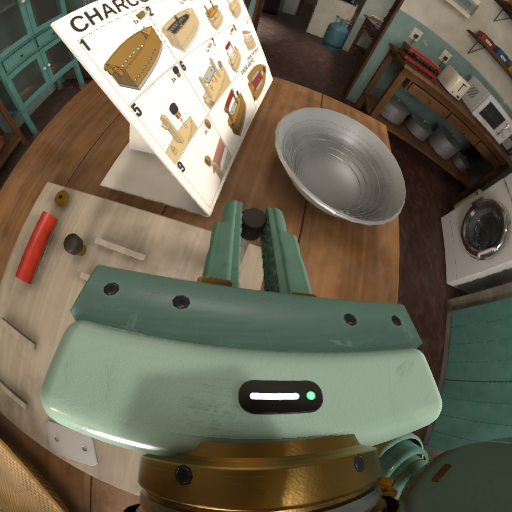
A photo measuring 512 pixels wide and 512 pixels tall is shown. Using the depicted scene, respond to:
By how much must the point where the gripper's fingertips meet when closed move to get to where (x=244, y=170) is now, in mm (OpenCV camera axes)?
(-15, -112, 207)

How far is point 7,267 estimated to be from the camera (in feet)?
0.716

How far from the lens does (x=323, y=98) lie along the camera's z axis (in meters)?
0.481

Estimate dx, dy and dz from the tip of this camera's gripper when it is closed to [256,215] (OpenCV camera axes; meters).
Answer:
(0.003, 0.001, -0.014)

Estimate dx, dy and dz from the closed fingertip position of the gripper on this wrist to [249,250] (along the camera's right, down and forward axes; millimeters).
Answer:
(-5, 18, 154)

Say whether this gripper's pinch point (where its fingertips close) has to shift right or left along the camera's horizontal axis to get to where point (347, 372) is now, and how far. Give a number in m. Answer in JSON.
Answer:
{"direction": "right", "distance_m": 0.026}

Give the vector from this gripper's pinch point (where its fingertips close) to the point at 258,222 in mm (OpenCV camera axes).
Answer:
(4, 6, -16)

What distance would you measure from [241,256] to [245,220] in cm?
5.2

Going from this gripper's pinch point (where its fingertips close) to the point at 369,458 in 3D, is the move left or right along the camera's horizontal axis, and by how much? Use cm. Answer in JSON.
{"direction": "right", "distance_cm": 2.6}

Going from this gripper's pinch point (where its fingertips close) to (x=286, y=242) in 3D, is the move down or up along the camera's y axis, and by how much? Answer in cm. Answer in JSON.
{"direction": "down", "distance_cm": 1.9}

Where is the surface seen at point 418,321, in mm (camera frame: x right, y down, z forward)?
(1063, 428, 1227)

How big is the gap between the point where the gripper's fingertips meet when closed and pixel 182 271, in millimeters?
162

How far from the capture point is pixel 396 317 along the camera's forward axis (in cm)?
7.1

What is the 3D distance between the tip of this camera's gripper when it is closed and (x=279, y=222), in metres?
0.026

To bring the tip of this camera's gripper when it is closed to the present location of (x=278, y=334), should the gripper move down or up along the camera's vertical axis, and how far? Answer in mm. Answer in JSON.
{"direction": "down", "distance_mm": 46}

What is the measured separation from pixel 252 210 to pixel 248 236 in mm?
16

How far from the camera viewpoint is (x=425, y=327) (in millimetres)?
1225

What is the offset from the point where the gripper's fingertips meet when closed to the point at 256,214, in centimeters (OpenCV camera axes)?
(0.3, 0.1, -1.4)

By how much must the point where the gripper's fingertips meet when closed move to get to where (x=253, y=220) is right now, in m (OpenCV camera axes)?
(0.002, 0.005, -0.016)
